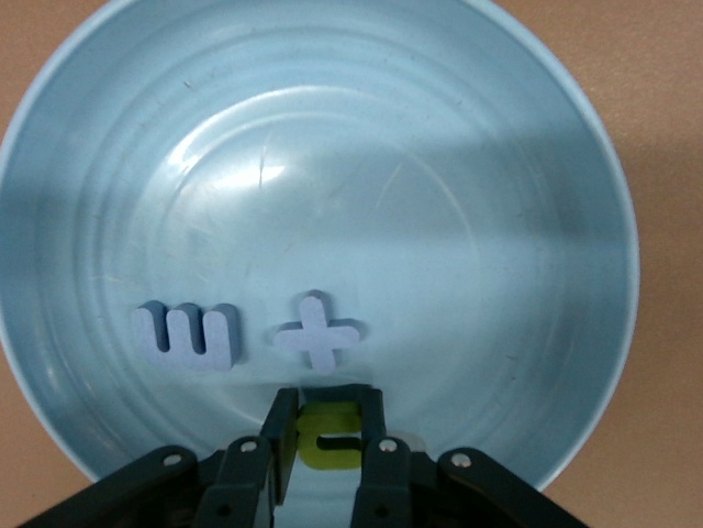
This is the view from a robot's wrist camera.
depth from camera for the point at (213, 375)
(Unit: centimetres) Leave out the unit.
16.3
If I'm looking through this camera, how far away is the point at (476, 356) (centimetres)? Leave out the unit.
15.5
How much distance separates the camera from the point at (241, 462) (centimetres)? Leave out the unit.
11.0
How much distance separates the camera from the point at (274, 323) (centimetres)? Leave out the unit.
15.6
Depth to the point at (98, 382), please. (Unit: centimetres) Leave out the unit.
15.7
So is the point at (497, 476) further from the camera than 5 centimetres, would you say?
Yes
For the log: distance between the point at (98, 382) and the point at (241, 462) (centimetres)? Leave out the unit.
8.1
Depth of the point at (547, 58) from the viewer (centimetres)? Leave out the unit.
10.8
